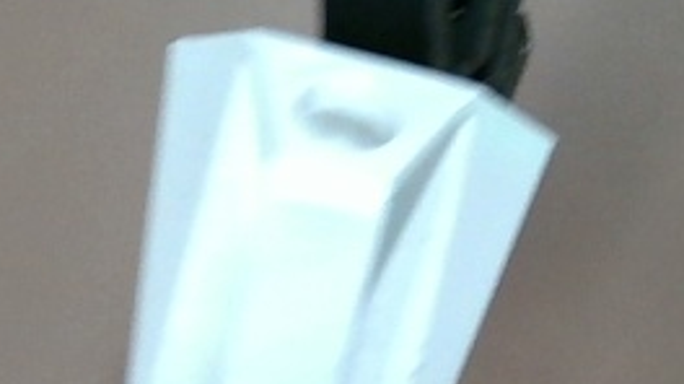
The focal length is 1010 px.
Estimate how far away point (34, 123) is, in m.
0.621
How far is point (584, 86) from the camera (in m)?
0.656
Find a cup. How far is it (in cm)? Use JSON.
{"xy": [317, 323], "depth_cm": 22.2}
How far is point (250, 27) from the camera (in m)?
0.641
